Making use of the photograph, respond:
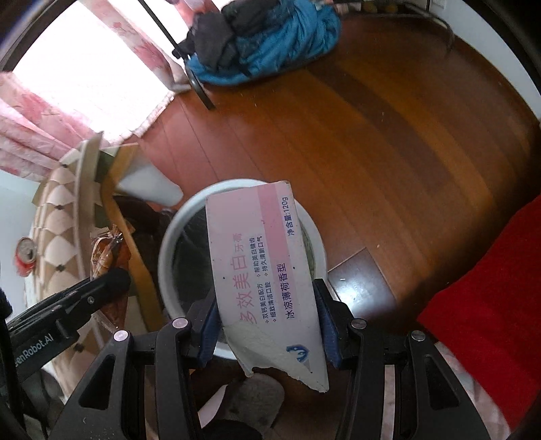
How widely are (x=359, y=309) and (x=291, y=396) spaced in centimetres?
30.2

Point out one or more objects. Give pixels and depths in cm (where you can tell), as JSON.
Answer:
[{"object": "bin", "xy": [166, 250], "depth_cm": 29.1}, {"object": "red can", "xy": [24, 261]}, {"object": "torn pink-and-white toothpaste box", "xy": [260, 271], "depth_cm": 9.8}]

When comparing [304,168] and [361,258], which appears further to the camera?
[304,168]

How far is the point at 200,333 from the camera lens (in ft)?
0.238

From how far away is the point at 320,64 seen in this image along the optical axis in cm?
59.1

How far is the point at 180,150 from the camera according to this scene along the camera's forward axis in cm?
68.5

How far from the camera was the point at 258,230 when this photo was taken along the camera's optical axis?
0.343 ft

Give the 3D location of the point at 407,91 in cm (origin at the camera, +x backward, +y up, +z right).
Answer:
(-47.9, 47.3, 47.5)

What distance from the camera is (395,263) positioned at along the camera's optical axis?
42.7cm

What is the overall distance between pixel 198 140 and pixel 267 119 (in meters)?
0.257

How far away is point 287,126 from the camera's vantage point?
1.881 ft

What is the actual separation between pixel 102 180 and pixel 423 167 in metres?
0.810

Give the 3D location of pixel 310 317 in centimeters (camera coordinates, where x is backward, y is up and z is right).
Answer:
(-9.2, -4.2, 2.0)

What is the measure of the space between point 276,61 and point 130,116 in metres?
0.660

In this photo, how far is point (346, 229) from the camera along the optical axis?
0.477 meters

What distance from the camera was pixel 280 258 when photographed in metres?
0.100

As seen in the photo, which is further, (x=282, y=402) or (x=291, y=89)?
(x=291, y=89)

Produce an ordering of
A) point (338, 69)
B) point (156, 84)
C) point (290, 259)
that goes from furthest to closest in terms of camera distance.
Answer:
1. point (156, 84)
2. point (338, 69)
3. point (290, 259)
